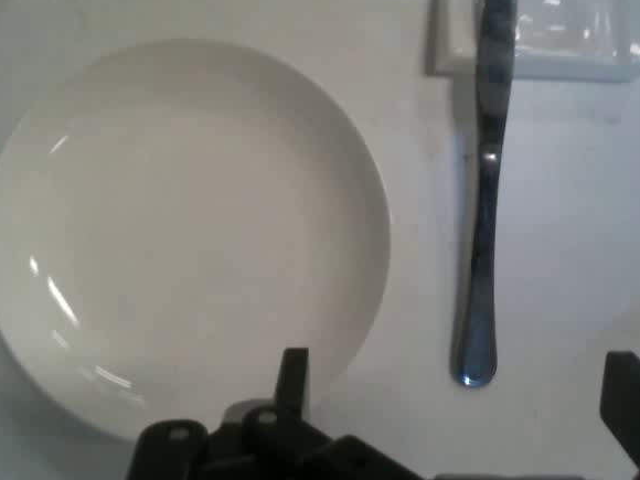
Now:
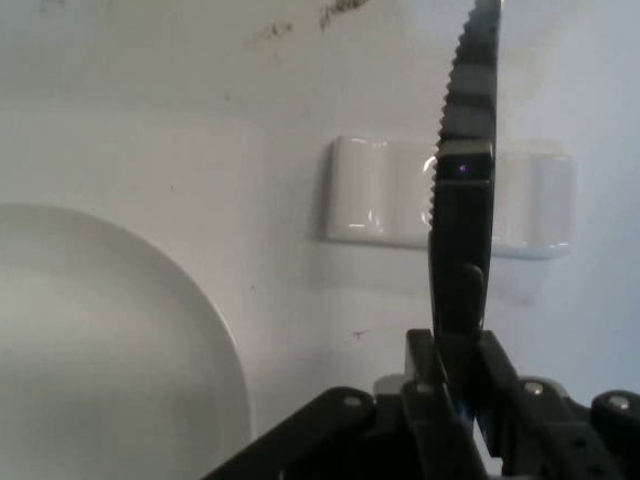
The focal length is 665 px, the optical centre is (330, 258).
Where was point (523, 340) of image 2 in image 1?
[606, 154]
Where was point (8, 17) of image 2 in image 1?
out of view
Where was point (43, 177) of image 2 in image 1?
[181, 22]
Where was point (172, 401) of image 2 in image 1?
[306, 215]
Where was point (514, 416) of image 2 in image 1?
on the gripper
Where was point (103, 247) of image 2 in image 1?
[243, 79]
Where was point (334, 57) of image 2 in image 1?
out of view
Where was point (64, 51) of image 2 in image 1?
out of view
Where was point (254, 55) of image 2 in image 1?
out of view
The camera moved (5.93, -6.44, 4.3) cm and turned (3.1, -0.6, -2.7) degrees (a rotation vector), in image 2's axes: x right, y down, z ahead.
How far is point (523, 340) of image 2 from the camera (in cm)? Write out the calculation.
Same point in image 1: (606, 154)
Lens distortion: small
With the camera's turn undone = (606, 154) rotated by (-3.1, 0.6, 2.7) degrees = (616, 203)
Parallax in y = 203 − 340 = -137 px
Pixels from centre = 203 − 258 = -55 px
Depth = (focal length × move down − pixels from centre × move ahead) ÷ parallax = (665 × (-6.44) − (-55) × 4.3) ÷ (-137) = (-4282.6 − (-236.5)) ÷ (-137) = -4046.1 ÷ (-137) = 29.5 cm
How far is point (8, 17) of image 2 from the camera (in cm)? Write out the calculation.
Same point in image 1: out of view, so can't triangulate
Depth ≈ 28.7 cm
